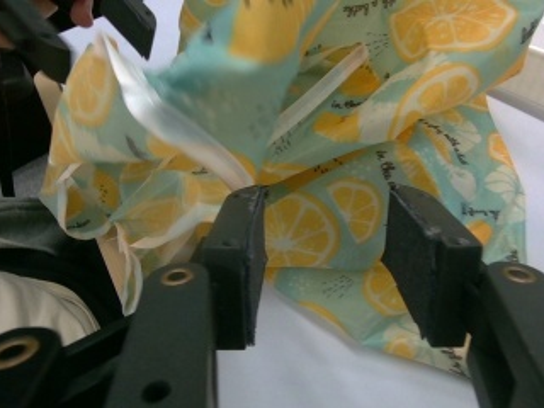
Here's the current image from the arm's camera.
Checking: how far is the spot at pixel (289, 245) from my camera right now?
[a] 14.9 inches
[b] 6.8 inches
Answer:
[b]
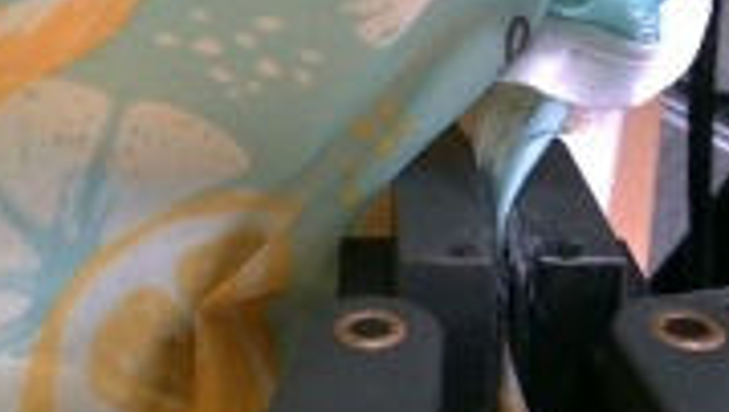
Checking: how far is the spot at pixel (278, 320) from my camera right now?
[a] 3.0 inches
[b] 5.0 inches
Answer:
[b]
